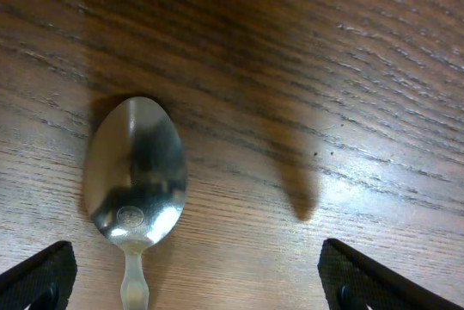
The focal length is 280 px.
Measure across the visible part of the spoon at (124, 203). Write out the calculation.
Actual span: about 2.8 cm
Endpoints: (86, 203), (184, 203)
Span in the image = 184 - 86 = 98 px
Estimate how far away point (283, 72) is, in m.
0.067
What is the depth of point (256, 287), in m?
0.128
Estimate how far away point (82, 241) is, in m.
0.106
